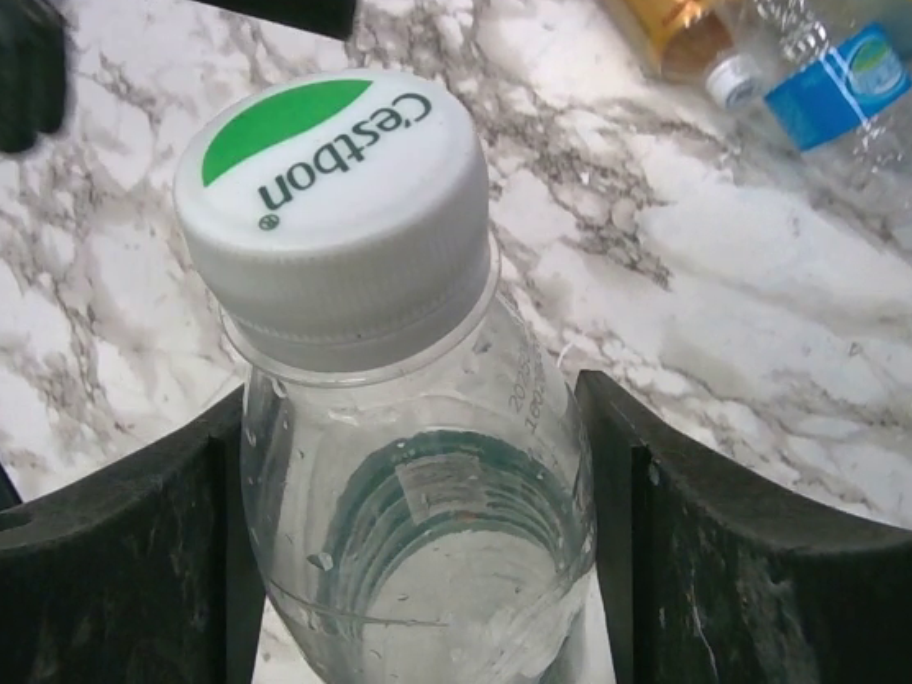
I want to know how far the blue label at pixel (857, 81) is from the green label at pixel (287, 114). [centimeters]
Roughly 36.7 cm

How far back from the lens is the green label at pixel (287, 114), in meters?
Roughly 0.073 m

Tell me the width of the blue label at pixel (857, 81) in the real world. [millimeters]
Roughly 38 mm

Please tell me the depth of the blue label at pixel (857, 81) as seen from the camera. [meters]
Roughly 0.356 m

